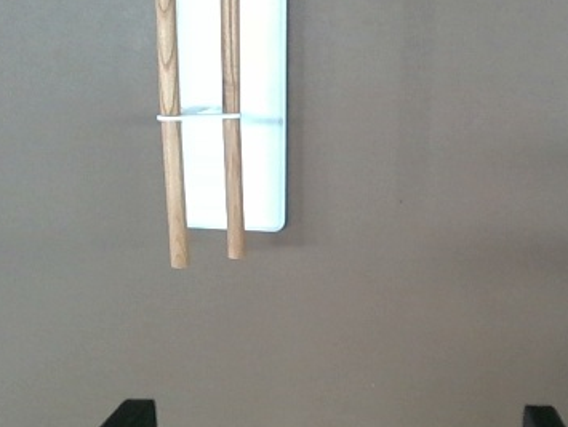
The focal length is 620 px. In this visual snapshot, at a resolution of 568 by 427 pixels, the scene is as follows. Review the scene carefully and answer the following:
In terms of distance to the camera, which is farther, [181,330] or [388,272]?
[181,330]

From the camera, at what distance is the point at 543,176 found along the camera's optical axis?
0.566 metres

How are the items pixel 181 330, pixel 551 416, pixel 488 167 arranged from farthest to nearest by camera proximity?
pixel 181 330, pixel 488 167, pixel 551 416

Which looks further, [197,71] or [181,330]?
[181,330]

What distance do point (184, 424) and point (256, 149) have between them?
315 mm

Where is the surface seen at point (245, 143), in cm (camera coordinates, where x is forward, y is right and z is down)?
(61.1, -3.5, -6.8)

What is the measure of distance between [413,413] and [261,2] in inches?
17.38

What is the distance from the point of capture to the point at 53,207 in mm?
666

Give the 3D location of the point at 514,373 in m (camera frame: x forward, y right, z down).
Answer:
(0.616, 0.238, 0.166)

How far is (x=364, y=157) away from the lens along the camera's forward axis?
1.953ft

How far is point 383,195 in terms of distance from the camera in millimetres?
600

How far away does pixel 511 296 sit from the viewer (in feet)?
1.963

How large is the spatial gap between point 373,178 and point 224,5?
0.700ft

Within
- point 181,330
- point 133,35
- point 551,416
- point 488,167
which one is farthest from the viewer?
point 181,330

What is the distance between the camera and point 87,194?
2.154ft

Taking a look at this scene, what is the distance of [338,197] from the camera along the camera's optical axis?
609 millimetres

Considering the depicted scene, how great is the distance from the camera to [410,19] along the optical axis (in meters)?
0.558

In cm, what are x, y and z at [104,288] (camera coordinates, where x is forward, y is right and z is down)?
(67.7, -18.3, 7.8)

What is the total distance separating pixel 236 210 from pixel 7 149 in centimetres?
27.5

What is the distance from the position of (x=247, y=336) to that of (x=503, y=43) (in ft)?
1.274

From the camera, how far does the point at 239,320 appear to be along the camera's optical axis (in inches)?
25.93

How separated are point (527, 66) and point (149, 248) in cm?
41.3

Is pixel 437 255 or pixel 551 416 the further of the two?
pixel 437 255
